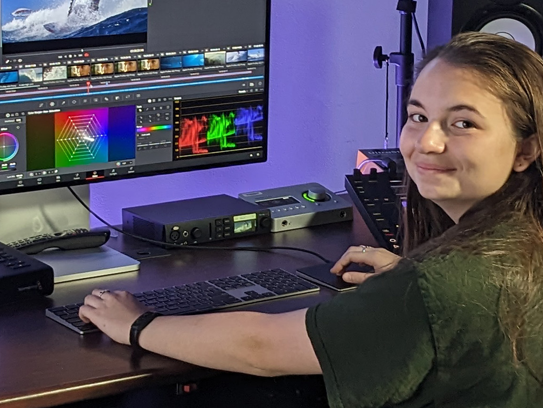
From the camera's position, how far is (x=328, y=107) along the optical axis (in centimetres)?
317

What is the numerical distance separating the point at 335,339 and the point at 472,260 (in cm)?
17

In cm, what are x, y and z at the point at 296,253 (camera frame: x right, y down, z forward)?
(4, 8, 232)

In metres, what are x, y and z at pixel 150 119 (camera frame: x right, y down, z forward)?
(-0.20, -0.14, 2.26)

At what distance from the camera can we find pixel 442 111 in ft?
5.43

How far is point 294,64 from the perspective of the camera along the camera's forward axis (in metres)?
3.08

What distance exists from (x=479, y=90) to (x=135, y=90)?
75cm

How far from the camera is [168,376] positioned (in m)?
1.73

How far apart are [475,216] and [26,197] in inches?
34.5

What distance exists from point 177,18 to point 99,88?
18 cm

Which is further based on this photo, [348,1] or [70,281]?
[348,1]

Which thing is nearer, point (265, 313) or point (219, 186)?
point (265, 313)

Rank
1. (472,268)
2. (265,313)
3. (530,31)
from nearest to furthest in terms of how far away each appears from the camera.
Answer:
1. (472,268)
2. (265,313)
3. (530,31)

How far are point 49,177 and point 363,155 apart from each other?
27.7 inches

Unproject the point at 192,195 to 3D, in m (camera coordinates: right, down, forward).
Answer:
(-0.18, -0.02, 3.07)

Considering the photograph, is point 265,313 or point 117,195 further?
point 117,195

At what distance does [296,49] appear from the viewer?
10.1 ft

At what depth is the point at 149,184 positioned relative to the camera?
2.96 meters

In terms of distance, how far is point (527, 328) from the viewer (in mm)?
1553

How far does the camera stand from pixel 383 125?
3278mm

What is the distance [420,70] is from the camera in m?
1.74

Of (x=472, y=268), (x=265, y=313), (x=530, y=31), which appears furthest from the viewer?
(x=530, y=31)

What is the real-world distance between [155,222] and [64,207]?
0.51 feet
